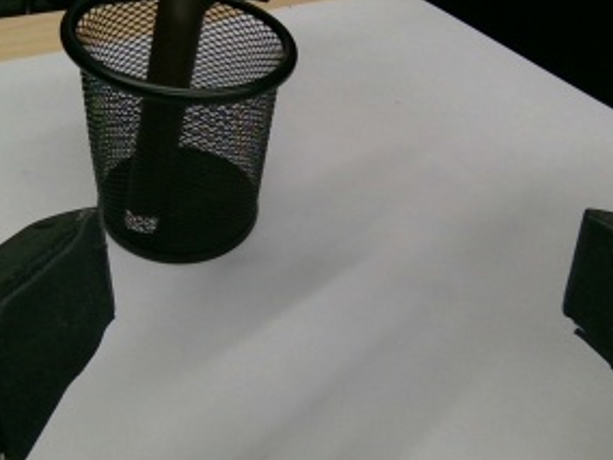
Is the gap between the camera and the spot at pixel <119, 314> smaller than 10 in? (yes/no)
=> Yes
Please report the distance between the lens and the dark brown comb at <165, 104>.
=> 6.4 in
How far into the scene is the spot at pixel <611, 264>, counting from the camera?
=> 3.1 in
